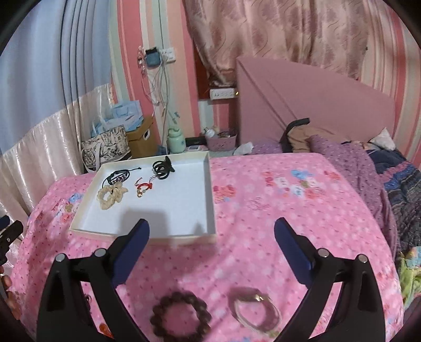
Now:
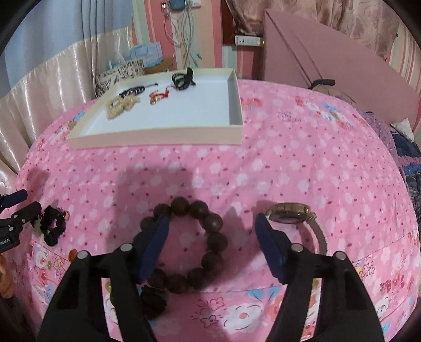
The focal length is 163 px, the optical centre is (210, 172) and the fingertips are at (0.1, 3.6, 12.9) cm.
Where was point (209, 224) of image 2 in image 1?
[198, 308]
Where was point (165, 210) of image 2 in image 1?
[168, 300]
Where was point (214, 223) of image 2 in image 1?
[201, 307]
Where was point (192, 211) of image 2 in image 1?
[186, 300]
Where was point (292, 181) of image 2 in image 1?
[258, 269]
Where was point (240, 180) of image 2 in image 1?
[217, 274]
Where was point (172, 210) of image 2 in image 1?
[172, 300]
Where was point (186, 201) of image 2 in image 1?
[180, 294]
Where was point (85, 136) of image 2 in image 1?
[86, 230]
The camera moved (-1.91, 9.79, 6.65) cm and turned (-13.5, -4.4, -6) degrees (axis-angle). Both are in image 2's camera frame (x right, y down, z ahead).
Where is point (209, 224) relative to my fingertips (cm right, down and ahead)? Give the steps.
Same point in image 1: (198, 308)
Lens distortion: too large to triangulate
Depth ≈ 14.5 cm
Right of the camera ≈ -0.1 cm
Down from the camera ≈ 4.8 cm
Offset = (right, down, depth) − fingertips = (-0.1, 4.8, 14.5) − (0.1, 3.6, 12.9) = (-0.2, 1.2, 1.6) cm
Between the fingers? maybe
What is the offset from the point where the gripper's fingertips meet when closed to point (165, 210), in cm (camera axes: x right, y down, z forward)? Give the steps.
Same point in image 1: (168, 300)
Lens distortion: too large to triangulate
Depth ≈ 15.6 cm
Right of the camera ≈ -4.5 cm
Down from the camera ≈ 3.8 cm
Offset = (right, down, depth) − fingertips = (-4.5, 3.8, 15.6) − (0.1, 3.6, 12.9) = (-4.6, 0.2, 2.7) cm
Between the fingers? no
